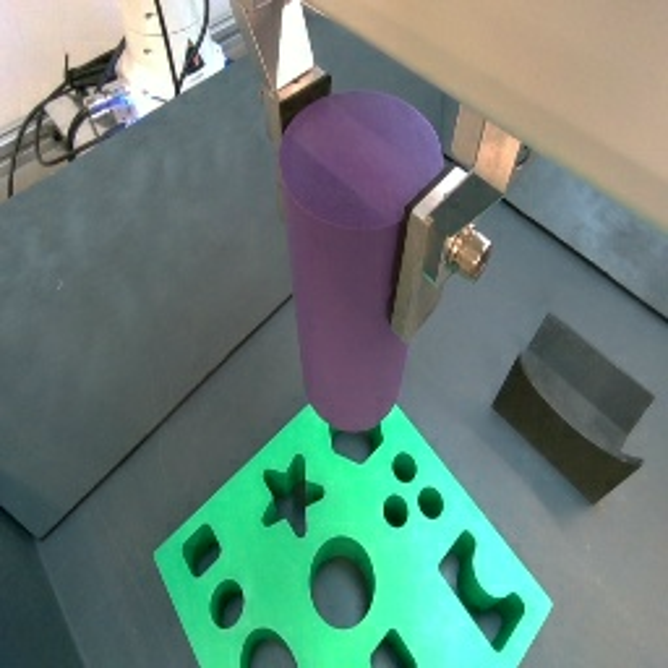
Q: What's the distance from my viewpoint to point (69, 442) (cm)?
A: 38.5 cm.
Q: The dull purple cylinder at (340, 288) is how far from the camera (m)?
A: 0.126 m.
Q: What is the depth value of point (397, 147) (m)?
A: 0.123 m.
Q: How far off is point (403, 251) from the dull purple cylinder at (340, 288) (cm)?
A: 2.0 cm.
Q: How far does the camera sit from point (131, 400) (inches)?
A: 16.4 in.
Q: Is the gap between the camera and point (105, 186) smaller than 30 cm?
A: No.
